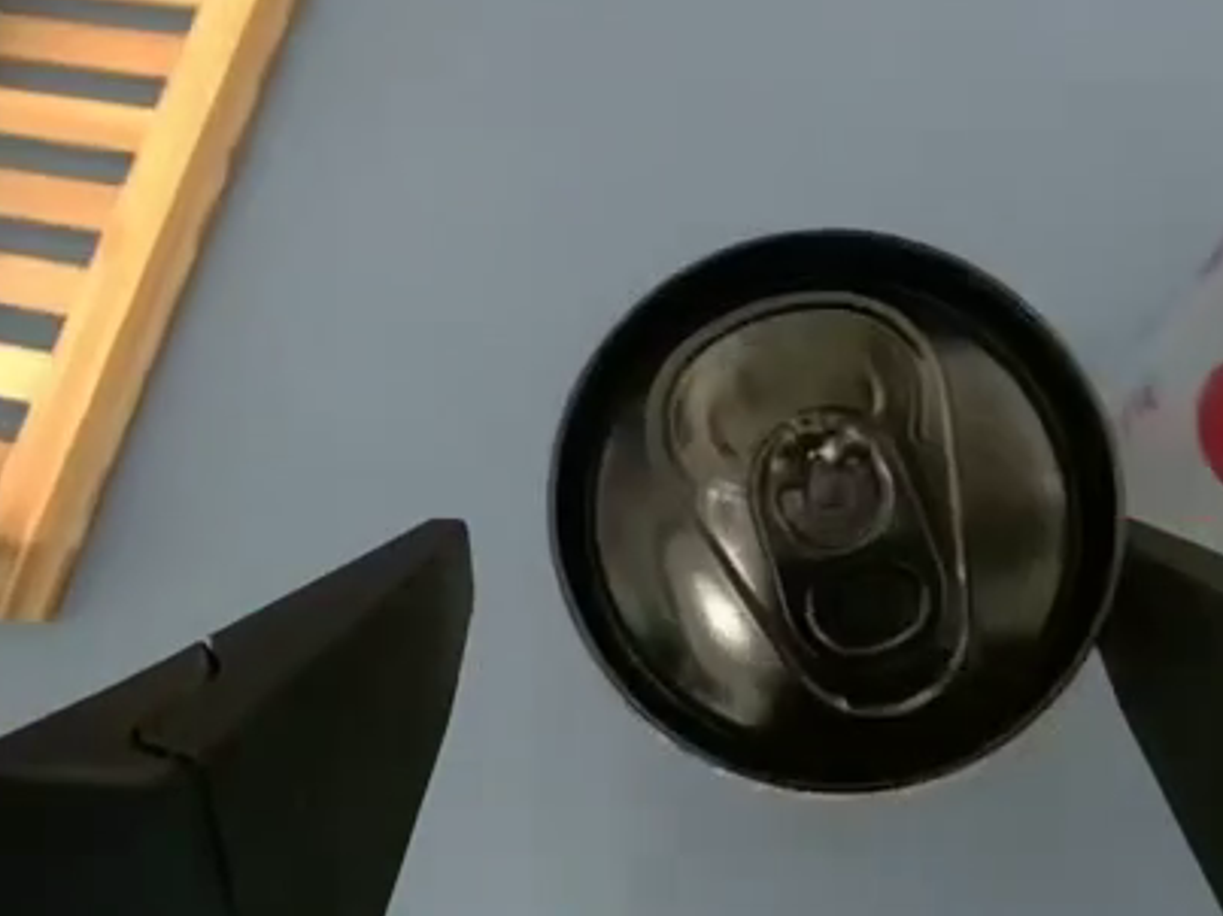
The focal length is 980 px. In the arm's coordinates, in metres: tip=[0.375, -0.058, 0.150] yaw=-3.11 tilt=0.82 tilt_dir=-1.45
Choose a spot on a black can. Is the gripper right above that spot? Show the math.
Black can: at (836, 511)
Going straight down, the gripper lands at: (777, 559)
Offset right in the image ≈ 0.006 m
Offset up in the image ≈ 0.001 m
Image right, in the arm's axes = (cos(yaw), sin(yaw)) = (cos(-3.11), sin(-3.11)) = (-1.000, -0.032)
Image up, in the arm's axes = (-sin(yaw), cos(yaw)) = (0.032, -1.000)
Move = offset right × image right + offset up × image up = 0.006 × (-1.000, -0.032) + 0.001 × (0.032, -1.000) = (-0.006, -0.001) m
Goal = tip + move = (0.375, -0.058) + (-0.006, -0.001) = (0.369, -0.059) m
Length of the move = √((-0.006)² + (-0.001)²) = 0.006 m
Lined up (within 0.02 m)? 0.006 < 0.02, so yes
